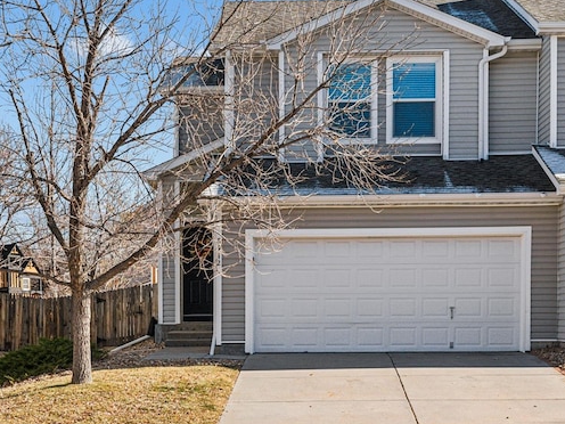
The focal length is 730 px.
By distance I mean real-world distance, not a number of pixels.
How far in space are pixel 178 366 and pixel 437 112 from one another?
6.59 meters

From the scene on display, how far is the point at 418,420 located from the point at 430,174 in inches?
219

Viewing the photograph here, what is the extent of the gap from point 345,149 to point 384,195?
245cm

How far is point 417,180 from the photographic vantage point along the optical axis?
12576 mm

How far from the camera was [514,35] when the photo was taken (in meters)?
13.8

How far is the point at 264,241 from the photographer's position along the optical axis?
12.7 m

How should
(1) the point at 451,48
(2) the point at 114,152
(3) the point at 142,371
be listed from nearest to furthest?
(2) the point at 114,152 → (3) the point at 142,371 → (1) the point at 451,48

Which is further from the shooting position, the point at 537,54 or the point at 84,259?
the point at 537,54

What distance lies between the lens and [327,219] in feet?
41.0

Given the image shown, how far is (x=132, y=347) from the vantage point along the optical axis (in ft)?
47.4

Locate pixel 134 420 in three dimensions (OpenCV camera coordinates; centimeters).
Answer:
(-164, 232, 819)

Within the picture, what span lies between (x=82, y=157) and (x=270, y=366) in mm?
4519

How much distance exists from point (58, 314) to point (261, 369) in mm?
5889

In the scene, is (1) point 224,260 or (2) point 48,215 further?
(1) point 224,260

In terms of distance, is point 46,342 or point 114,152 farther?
point 46,342

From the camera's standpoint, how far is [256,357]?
12230 mm

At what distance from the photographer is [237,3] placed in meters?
9.43

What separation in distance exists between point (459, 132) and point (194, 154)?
16.2 ft

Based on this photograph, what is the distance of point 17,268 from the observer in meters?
11.2

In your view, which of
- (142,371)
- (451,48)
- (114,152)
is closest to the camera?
(114,152)

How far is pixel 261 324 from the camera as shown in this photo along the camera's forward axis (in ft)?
41.5

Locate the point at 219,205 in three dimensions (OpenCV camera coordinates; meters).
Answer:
(-0.98, -0.10, 11.30)

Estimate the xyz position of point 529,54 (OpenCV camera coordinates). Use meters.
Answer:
(4.76, -3.05, 13.82)
